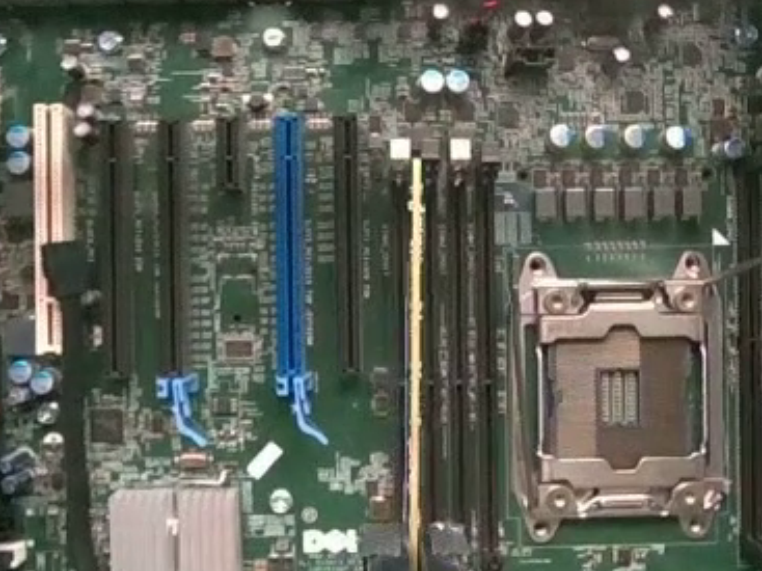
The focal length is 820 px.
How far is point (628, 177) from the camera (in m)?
0.295
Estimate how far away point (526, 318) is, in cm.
29.2
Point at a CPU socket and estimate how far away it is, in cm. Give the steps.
Pixel: (617, 432)
Opposite edges: (614, 281), (621, 515)
Size in the image = sqrt((621 - 614)^2 + (515 - 281)^2) = 234 px
Actual size ≈ 8.3 cm
Depth = focal length * actual size / size in the image = 820 * 8.3 / 234 = 29.1 cm
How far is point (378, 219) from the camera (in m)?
0.294
